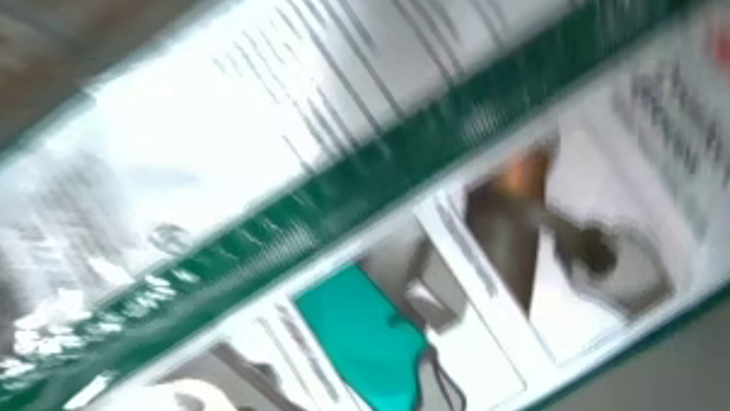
**Question:** what is distance of point <723, 201> to the camera
**Answer:** 0.206 meters.

**Question:** How far into the scene is point <470, 363>, counting from the camera?
**Answer:** 0.206 meters.

**Question:** What distance is there between point <37, 97> and point <723, 201>?
**Answer:** 0.179 meters.

**Question:** Distance, point <697, 25> to point <624, 49>?
**Answer:** 0.018 meters.

